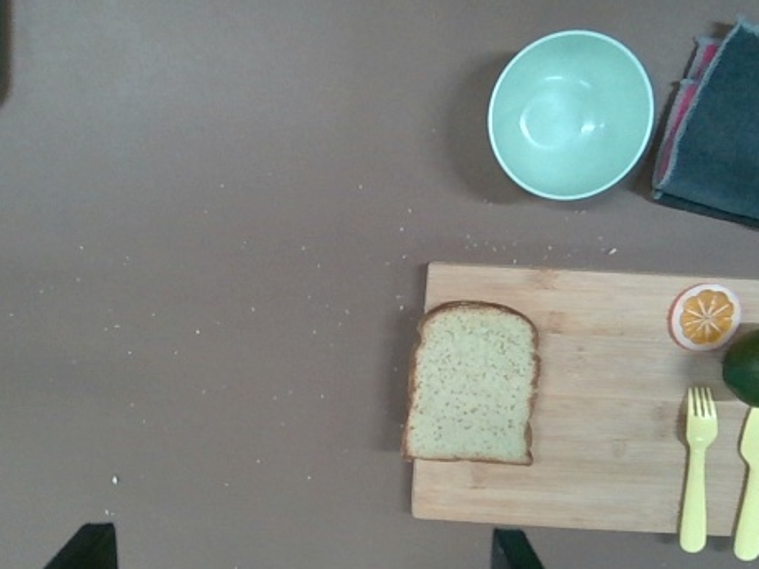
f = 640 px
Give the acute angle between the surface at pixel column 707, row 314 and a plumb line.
88 deg
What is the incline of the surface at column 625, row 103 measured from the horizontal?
55 deg
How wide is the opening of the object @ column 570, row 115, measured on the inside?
0.109m
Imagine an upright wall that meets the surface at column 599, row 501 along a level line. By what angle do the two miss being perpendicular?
0 deg
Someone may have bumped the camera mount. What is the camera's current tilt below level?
79 deg
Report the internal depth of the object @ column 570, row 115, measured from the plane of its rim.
0.041m
